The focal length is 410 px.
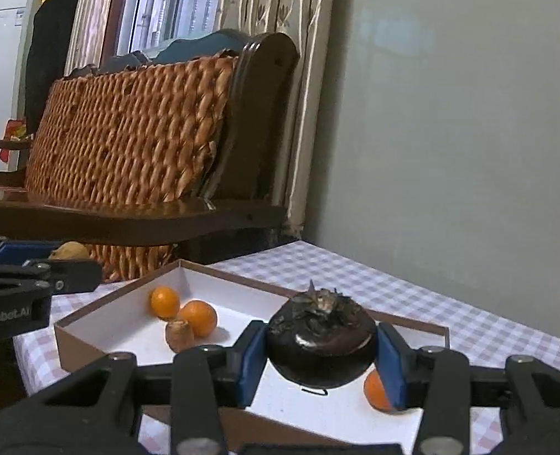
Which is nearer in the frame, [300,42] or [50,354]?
[50,354]

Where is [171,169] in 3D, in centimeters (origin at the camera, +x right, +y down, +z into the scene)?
(-21.3, -11.2, 77.9)

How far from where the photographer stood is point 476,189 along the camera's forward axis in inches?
23.06

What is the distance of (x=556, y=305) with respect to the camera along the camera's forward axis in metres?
0.500

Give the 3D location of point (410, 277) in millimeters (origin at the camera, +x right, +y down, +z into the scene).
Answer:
(226, 87, 685)

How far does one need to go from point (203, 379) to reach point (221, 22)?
951mm

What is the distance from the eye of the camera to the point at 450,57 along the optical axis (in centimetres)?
59.2

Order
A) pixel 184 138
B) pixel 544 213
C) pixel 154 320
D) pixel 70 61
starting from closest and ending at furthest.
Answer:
1. pixel 154 320
2. pixel 544 213
3. pixel 184 138
4. pixel 70 61

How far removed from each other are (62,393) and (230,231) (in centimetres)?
65.0

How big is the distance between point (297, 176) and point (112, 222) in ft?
1.243

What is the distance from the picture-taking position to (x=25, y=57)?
2142 millimetres

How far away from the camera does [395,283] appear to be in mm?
620

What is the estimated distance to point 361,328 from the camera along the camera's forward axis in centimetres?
12.8

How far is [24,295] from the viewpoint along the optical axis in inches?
5.32

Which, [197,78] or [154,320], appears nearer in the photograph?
[154,320]

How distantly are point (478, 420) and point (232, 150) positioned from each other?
582 mm

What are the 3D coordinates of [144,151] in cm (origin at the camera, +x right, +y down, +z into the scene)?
(-30.4, -16.8, 87.2)

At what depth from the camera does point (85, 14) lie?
1666 millimetres

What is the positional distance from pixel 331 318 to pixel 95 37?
200.4cm

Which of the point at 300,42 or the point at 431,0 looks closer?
the point at 431,0

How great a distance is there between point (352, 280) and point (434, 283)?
15.3 centimetres

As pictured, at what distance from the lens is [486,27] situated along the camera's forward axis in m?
0.537

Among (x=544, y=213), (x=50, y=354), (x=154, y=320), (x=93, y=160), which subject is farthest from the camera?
(x=93, y=160)
